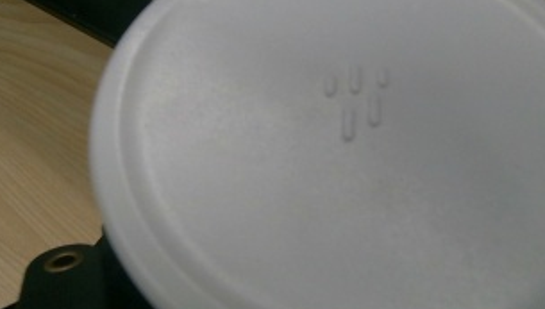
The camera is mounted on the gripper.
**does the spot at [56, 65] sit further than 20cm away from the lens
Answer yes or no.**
yes

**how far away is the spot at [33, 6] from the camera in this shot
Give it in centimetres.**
30.9cm or so.

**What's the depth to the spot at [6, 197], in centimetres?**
Estimated at 22.8cm.

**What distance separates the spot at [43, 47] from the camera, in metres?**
The depth is 0.286m.

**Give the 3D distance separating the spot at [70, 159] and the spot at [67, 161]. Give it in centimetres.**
My estimate is 0.2cm.

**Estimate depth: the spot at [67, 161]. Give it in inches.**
Looks like 9.4in.

